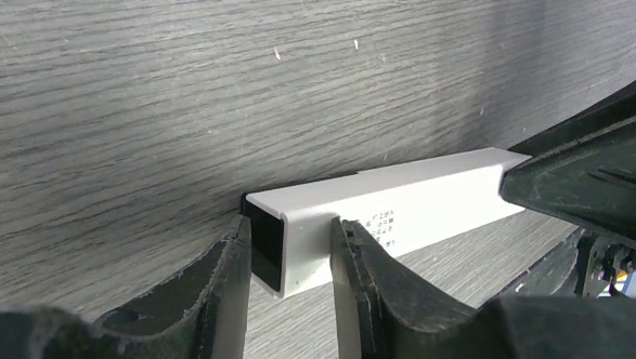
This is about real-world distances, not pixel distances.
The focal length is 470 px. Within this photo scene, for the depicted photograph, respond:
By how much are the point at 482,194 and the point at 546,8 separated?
0.119 m

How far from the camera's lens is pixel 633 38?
33.8 centimetres

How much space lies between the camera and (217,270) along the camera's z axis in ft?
0.323

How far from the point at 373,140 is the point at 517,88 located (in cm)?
10.9

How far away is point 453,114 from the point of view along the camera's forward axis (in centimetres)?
21.8

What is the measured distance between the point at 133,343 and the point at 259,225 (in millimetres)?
107

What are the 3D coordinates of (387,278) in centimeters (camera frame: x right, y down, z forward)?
(1.4, 2.0, 9.5)

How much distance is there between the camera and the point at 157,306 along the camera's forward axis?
0.079 metres

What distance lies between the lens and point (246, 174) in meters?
0.153

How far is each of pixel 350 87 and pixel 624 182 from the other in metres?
0.118

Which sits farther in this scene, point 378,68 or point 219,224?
point 378,68

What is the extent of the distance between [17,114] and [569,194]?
201mm

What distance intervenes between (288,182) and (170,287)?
0.080 metres

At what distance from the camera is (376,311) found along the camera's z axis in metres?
0.080

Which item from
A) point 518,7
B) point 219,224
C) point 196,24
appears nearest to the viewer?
point 196,24

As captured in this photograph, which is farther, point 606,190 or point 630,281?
point 630,281

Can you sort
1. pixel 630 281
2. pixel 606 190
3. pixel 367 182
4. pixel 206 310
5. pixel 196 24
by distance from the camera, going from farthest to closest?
pixel 630 281 > pixel 606 190 > pixel 367 182 > pixel 196 24 > pixel 206 310

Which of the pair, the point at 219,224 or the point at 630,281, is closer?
the point at 219,224

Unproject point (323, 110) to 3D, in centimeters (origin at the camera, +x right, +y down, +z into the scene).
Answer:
(0.2, -2.5, 16.7)

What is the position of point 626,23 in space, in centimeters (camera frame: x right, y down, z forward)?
(21.2, -10.8, 32.2)

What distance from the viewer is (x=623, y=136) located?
184mm

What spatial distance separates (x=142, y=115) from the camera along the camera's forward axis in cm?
12.5

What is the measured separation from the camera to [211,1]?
12.9 centimetres
